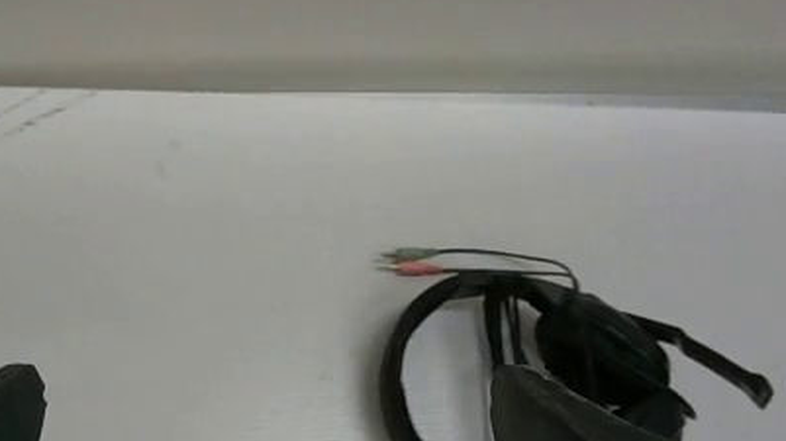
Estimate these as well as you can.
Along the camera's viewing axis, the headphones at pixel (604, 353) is 0.496 metres out.
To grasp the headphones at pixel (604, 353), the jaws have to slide right.
